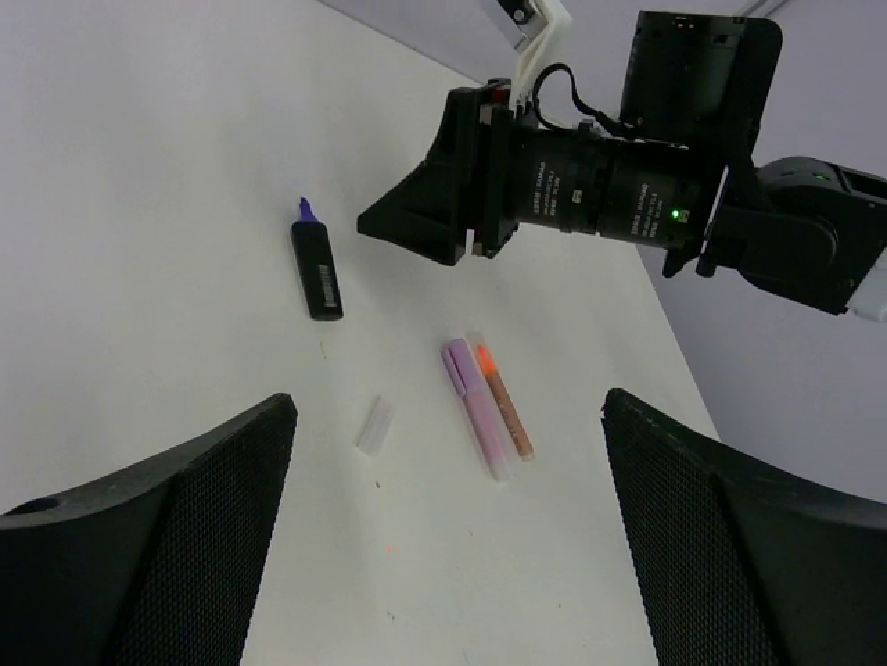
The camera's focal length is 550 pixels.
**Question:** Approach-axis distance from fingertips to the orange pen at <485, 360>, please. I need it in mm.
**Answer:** Around 204 millimeters.

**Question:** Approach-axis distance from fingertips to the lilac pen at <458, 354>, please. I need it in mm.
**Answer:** Around 187 millimeters.

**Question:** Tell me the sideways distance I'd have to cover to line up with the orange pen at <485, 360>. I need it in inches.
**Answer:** Right 1.3 inches.

